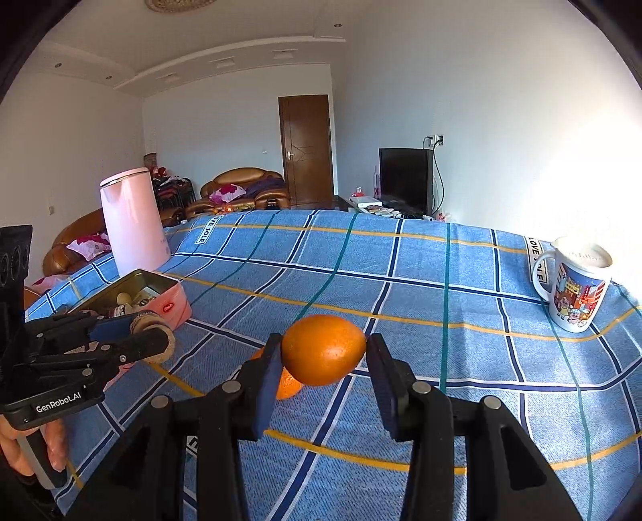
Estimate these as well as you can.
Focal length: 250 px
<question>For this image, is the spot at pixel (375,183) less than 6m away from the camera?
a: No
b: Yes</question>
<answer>b: Yes</answer>
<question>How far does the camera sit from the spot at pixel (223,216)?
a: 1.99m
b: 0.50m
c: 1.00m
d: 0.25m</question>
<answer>b: 0.50m</answer>
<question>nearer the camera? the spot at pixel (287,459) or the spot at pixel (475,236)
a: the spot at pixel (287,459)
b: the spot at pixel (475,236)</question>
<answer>a: the spot at pixel (287,459)</answer>
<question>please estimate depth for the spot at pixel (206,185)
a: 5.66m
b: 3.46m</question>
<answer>b: 3.46m</answer>
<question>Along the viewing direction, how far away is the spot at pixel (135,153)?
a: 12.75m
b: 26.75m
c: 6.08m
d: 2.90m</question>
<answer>d: 2.90m</answer>
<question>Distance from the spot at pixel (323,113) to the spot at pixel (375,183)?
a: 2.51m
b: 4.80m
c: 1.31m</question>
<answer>a: 2.51m</answer>
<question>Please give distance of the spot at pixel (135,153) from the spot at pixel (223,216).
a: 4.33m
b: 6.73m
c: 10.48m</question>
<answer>a: 4.33m</answer>
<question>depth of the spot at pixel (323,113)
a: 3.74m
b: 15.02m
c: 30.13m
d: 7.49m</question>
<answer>a: 3.74m</answer>
